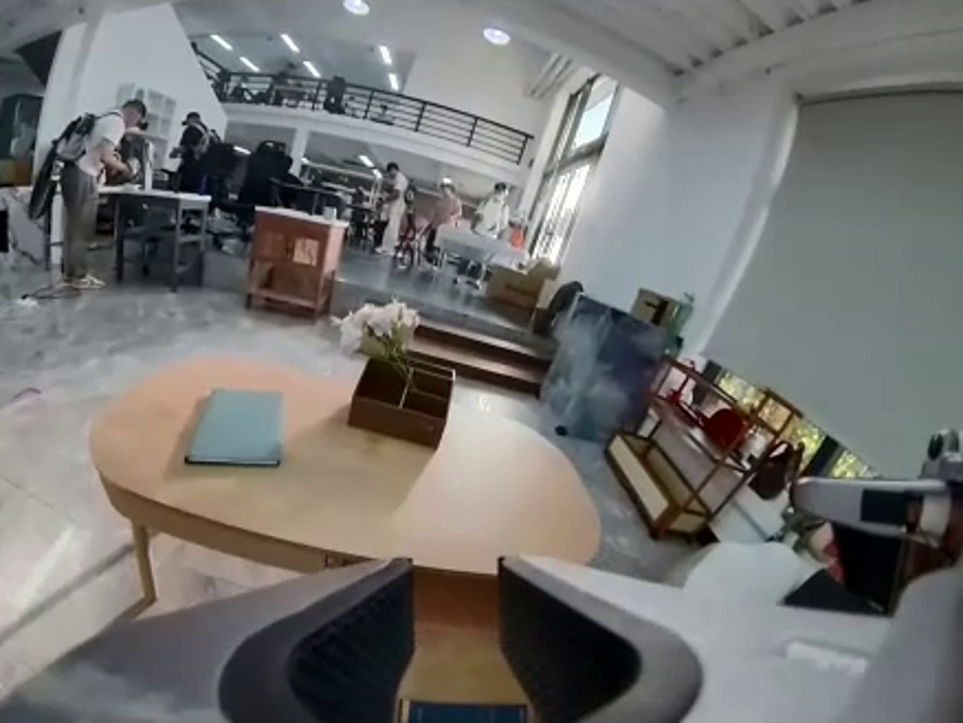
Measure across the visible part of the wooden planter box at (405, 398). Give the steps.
Physical size ~ 19.0 cm
Edge pixels: (358, 386), (447, 409)
Size in the image = sqrt((447 - 358)**2 + (409 - 386)**2) = 92 px
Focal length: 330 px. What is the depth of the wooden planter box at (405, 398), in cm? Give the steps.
Distance = focal length * physical size / size in the image = 330 * 19.0 / 92 = 68.2 cm
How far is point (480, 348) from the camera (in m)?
2.451
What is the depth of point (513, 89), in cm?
390.2
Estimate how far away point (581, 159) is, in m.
3.597
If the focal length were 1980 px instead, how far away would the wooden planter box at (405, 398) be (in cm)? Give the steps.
Distance = focal length * physical size / size in the image = 1980 * 19.0 / 92 = 408.9 cm
